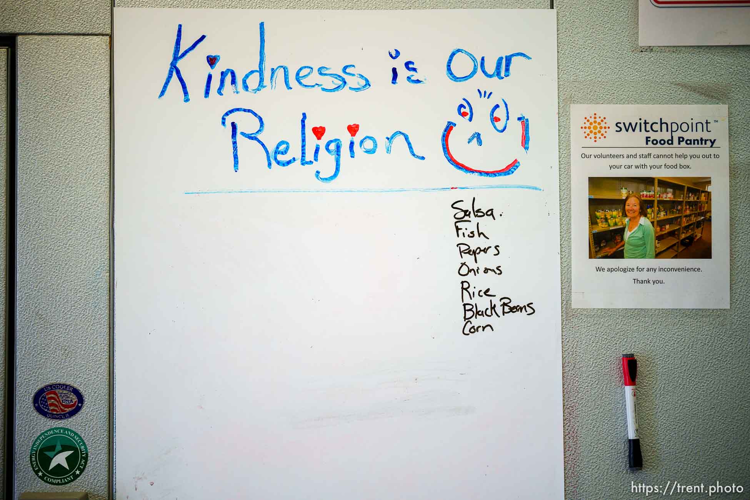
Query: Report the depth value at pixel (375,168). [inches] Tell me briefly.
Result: Maybe 26 in.
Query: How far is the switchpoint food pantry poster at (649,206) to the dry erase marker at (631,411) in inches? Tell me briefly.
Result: About 11 in.
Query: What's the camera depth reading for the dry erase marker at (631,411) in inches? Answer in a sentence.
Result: I'd estimate 26 in.
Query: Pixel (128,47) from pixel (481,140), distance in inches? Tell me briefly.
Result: roughly 19 in
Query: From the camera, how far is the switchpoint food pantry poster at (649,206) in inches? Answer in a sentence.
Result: I'd estimate 27 in.
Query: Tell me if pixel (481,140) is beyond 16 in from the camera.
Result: Yes.
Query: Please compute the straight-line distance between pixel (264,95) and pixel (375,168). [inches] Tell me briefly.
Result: Best guess: 7 in.
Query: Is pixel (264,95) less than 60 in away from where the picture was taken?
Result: Yes.
